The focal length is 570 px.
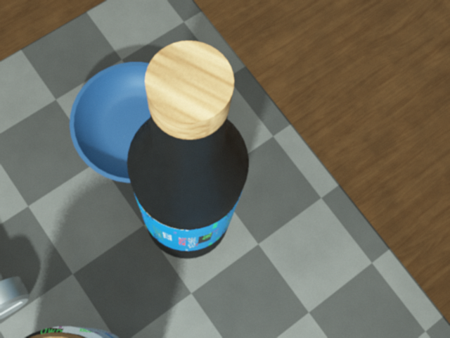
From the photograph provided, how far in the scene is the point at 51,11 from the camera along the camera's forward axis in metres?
1.391

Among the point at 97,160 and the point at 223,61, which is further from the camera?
the point at 97,160

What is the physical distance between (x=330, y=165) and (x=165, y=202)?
1100 millimetres

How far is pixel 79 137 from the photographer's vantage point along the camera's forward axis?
16.13 inches

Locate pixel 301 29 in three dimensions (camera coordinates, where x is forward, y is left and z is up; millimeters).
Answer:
(1422, -190, 345)

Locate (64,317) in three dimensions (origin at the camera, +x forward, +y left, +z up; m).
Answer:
(0.389, 0.109, -0.101)

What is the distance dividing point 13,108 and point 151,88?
0.273 meters

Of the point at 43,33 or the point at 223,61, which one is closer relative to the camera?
the point at 223,61

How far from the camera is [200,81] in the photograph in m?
0.193

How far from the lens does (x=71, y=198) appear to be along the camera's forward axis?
16.24 inches

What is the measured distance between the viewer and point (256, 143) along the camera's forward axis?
17.07 inches

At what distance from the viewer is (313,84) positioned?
1383 millimetres

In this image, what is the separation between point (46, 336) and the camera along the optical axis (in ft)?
0.941

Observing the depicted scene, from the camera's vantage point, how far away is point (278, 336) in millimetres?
395

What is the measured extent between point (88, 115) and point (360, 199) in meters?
0.985

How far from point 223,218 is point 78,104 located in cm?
16.9

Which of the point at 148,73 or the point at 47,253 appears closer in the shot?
the point at 148,73

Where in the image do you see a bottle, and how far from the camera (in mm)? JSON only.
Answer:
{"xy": [188, 151], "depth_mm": 218}
